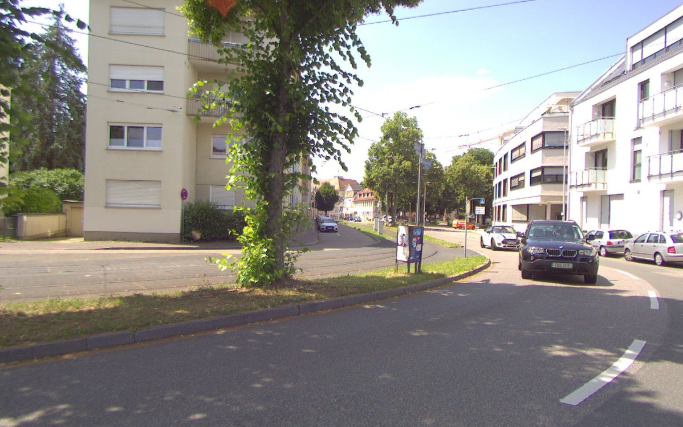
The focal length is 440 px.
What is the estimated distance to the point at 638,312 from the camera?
736 cm

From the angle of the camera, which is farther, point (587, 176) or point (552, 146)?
point (552, 146)

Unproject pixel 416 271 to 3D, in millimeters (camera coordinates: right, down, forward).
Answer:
(1852, 1381, 10972)

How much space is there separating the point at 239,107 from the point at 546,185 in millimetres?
37371

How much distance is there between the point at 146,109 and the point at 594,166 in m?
28.0

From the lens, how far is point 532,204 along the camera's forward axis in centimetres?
4594

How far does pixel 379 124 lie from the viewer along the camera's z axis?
230 ft

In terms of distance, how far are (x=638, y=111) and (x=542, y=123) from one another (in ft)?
53.1

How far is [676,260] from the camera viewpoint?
19464 millimetres

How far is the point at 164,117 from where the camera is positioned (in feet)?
76.8

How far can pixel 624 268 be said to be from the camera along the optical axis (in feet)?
49.9

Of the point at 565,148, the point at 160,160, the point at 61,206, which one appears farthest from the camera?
the point at 565,148

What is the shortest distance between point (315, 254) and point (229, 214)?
886 centimetres

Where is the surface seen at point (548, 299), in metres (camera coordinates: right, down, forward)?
(3.92, 1.56, 8.45)

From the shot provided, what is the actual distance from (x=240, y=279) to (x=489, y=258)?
1248 centimetres

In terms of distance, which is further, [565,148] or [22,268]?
[565,148]

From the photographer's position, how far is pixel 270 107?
8449 millimetres

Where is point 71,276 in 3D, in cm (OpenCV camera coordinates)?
(-668, 150, 1061)

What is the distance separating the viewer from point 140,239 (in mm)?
22811

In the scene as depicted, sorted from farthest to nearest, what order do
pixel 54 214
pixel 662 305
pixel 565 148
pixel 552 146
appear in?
pixel 552 146 → pixel 565 148 → pixel 54 214 → pixel 662 305

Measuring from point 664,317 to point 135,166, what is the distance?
23.3 m

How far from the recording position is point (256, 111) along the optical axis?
8.32m

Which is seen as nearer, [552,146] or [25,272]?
[25,272]
